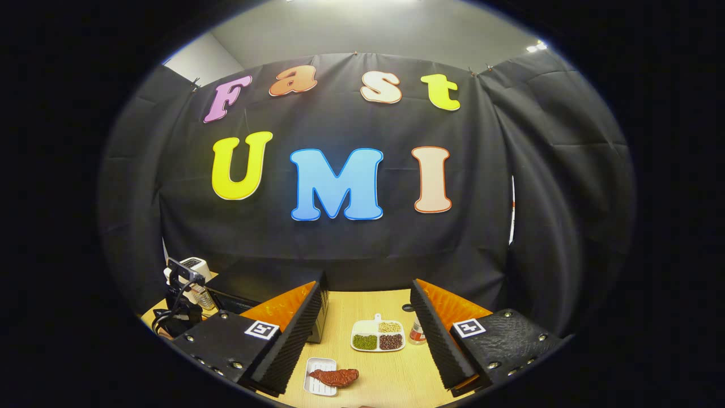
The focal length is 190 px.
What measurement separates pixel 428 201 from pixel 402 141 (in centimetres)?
29.5

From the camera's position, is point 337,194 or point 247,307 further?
point 337,194

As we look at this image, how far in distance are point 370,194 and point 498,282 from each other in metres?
0.825

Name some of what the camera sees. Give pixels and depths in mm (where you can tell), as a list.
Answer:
- table (385, 379)
- divided dish (378, 335): 402 mm
- small white tray (321, 390)

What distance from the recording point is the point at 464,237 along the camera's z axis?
28.40 inches

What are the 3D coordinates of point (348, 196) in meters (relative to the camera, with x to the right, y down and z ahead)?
(-0.059, -0.049, 0.681)

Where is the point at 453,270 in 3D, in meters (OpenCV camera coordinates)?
(0.410, 0.321, 0.713)

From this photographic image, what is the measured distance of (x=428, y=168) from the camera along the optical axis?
70.2 centimetres

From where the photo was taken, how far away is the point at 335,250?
2.229 feet

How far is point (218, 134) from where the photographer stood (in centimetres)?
56.7

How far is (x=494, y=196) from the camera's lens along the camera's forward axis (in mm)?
698

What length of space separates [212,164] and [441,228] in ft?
3.464

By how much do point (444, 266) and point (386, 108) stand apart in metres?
0.824

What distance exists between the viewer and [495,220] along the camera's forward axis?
694 mm

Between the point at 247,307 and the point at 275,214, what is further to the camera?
the point at 275,214

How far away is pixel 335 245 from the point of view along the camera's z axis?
26.74 inches

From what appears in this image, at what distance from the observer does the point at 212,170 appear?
0.582 m
